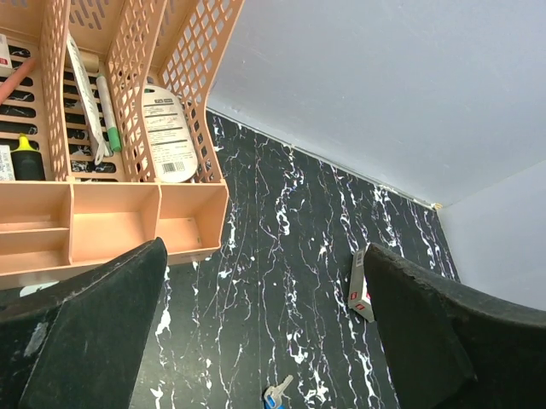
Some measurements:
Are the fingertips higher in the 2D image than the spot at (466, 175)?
no
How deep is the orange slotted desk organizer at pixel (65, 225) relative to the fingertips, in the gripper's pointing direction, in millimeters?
102 mm
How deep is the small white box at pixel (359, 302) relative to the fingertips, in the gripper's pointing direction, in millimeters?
145 mm
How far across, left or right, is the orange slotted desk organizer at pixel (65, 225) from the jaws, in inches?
left: 7.3 in
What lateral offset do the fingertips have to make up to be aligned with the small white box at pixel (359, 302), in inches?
right: 5.8 in
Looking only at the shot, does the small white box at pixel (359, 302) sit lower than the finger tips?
yes
